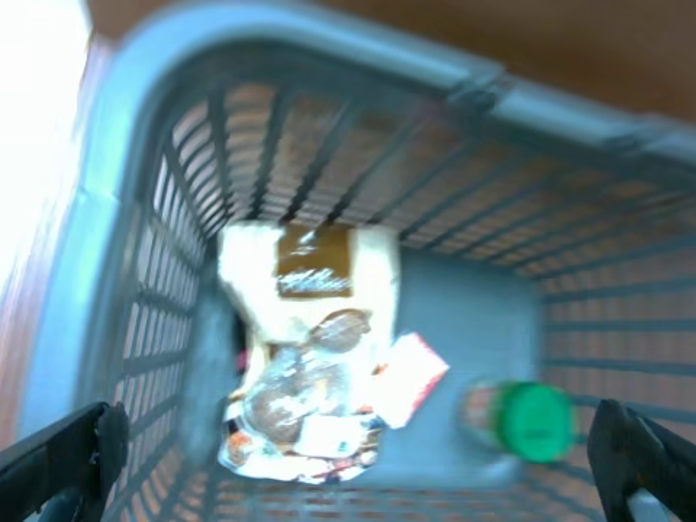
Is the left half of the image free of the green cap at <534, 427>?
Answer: yes
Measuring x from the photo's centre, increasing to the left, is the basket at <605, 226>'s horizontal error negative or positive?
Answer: negative
